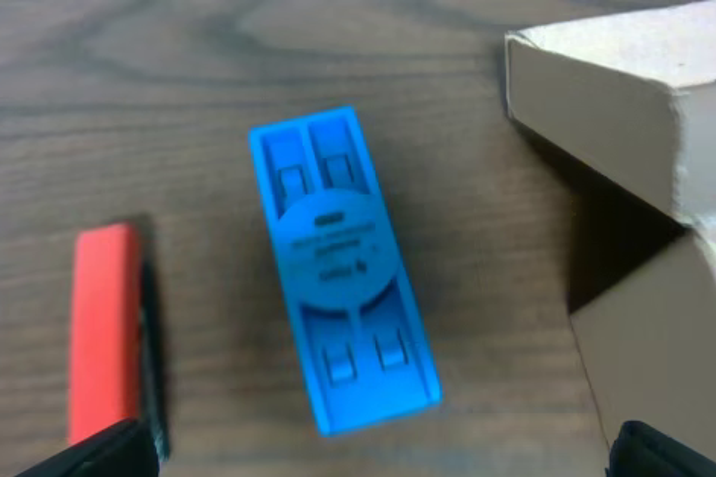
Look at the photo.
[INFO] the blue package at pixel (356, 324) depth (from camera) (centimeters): 20.2
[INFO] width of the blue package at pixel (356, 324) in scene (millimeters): 50
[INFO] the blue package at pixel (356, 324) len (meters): 0.141
